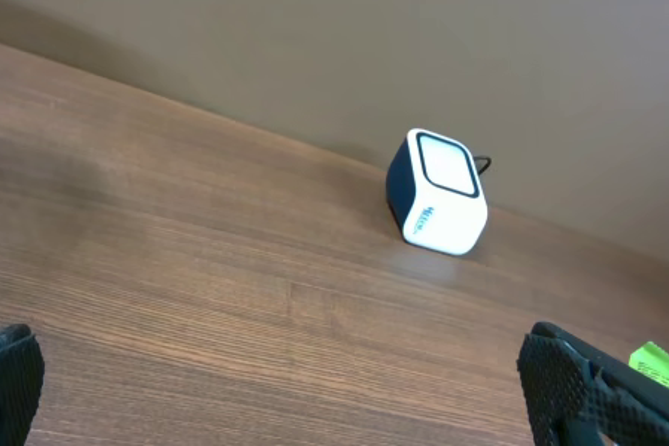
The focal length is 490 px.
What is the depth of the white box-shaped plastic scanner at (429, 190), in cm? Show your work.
Real span ≈ 11.4 cm
Edge pixels: (386, 180), (488, 205)
Span in the image = √((488 - 386)² + (205 - 180)²) = 105 px
Depth = focal length · real span / span in the image = 490 · 11.4 / 105 = 53.2 cm
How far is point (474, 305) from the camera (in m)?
0.464
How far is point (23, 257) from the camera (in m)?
0.315
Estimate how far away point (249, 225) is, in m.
0.438
